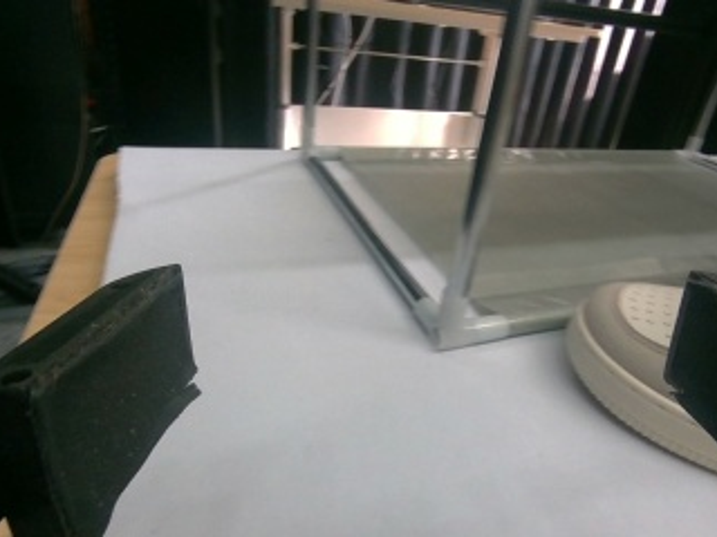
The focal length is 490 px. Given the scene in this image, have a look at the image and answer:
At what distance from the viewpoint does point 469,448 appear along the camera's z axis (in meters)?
0.167

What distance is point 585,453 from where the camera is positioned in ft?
0.553

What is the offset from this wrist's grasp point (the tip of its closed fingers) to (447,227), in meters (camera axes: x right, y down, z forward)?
(0.045, -0.036, 0.214)

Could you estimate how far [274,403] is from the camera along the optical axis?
180mm

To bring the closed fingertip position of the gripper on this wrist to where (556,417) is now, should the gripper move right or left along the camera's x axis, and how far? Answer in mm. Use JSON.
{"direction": "right", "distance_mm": 61}

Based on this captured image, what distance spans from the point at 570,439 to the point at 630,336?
4.5cm

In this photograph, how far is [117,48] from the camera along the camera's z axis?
4.380ft

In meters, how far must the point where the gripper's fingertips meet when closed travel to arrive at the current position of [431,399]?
0.087

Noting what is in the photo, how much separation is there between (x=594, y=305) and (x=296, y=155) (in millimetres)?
314

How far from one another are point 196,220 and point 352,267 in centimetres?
10.7

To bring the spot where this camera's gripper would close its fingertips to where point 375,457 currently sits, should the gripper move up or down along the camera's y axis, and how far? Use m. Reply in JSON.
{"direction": "down", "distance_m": 0.056}

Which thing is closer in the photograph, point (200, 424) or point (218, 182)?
point (200, 424)

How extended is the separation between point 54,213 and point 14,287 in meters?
0.332

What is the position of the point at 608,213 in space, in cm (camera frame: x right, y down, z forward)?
(20.0, -4.4, 37.8)

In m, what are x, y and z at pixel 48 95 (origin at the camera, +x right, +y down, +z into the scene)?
(-0.816, -0.458, 1.317)

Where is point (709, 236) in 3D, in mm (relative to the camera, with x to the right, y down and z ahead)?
(269, -25, 357)

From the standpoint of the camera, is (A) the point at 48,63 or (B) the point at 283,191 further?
(A) the point at 48,63

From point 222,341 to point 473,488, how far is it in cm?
11.7

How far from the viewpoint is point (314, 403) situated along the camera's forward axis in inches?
7.14

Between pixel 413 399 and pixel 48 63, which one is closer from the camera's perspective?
pixel 413 399

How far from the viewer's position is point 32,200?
141.8cm

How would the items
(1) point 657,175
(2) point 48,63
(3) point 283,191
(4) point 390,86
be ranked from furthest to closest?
1. (4) point 390,86
2. (2) point 48,63
3. (1) point 657,175
4. (3) point 283,191

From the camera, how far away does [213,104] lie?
144.6cm

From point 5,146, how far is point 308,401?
152.4 centimetres

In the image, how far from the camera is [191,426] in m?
0.169

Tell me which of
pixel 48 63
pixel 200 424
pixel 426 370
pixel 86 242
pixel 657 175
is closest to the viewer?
pixel 200 424

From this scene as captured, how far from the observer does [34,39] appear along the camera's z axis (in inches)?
49.29
